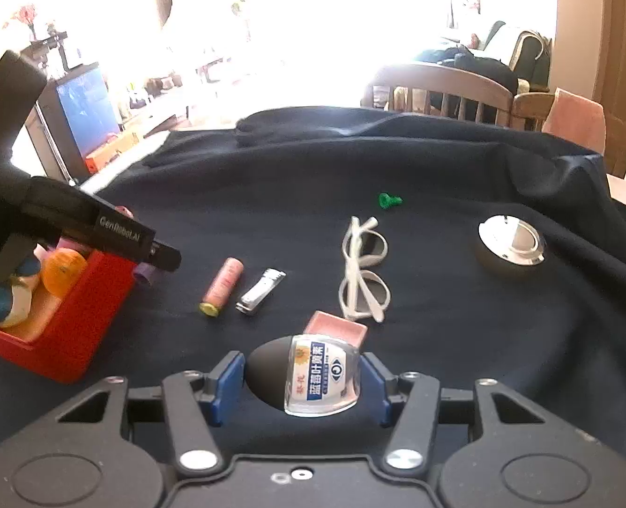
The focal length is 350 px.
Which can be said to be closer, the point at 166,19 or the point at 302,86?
the point at 166,19

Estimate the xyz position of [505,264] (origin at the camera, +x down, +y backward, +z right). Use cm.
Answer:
(0.7, -29.0, 17.9)

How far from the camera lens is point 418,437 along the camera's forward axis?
62 mm

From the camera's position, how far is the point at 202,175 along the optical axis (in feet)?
1.414

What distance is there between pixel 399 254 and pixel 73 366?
12.72 inches

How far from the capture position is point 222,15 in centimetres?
330.5

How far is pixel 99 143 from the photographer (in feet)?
6.596

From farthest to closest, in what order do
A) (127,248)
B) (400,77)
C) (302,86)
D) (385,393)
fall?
(302,86) → (400,77) → (127,248) → (385,393)

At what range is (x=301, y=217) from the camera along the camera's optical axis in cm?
38.9

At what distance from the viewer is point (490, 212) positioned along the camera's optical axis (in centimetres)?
35.2

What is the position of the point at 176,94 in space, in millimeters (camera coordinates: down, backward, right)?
(-1457, -2756, -1207)

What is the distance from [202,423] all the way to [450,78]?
1023mm

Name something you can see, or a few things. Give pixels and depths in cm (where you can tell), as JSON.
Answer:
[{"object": "red tin box", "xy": [76, 324], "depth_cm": 24.9}, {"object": "clear labelled lid", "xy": [322, 380]}, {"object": "green peg", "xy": [389, 200], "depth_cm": 38.4}, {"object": "pink tray", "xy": [333, 328]}, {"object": "round metal-topped tin", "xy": [511, 242], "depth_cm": 30.2}, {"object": "pink tube", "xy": [222, 292], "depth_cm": 30.0}]

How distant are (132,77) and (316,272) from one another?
3.136 metres

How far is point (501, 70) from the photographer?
4.701ft

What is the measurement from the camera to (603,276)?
24.3 centimetres

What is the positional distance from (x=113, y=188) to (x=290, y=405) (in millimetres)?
467

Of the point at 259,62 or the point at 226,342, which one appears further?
the point at 259,62
